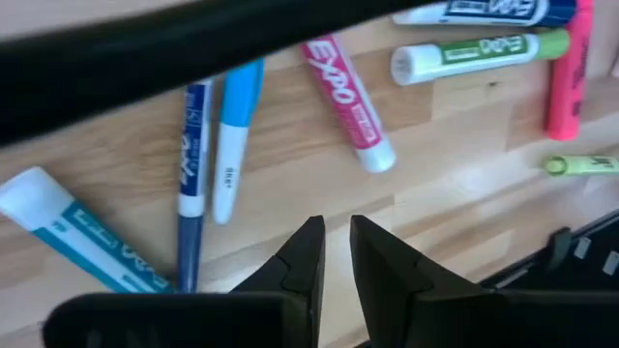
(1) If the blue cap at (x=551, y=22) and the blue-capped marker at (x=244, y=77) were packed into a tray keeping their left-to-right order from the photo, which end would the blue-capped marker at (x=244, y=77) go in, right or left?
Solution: Left
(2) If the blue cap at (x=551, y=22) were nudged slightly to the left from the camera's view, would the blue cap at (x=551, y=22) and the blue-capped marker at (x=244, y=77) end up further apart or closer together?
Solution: Closer together
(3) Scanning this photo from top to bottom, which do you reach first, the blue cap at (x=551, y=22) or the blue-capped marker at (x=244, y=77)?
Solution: The blue cap
